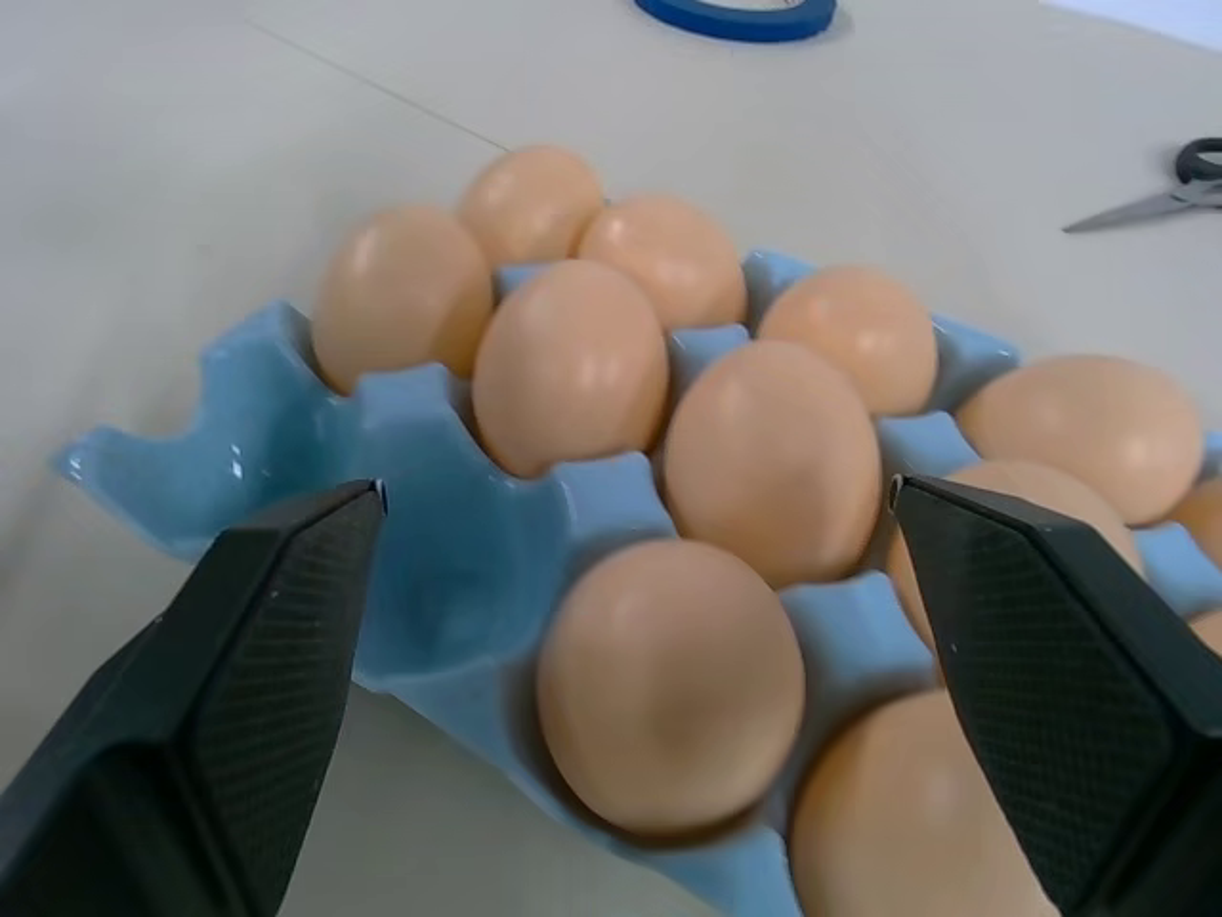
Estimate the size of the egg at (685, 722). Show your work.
True size ≈ 4.0 cm
Endpoints: (609, 557), (729, 816)
Apparent size = √((729 − 609)² + (816 − 557)²) = 285 px
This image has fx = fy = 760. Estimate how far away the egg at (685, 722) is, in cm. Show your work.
Distance from the camera = focal length × true size / apparent size = 760 × 4.0 / 285 = 10.7 cm
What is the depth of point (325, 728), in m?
0.081
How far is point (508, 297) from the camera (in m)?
0.156
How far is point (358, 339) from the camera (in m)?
0.157
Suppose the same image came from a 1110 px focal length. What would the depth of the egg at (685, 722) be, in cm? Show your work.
Distance from the camera = focal length × true size / apparent size = 1110 × 4.0 / 285 = 15.6 cm
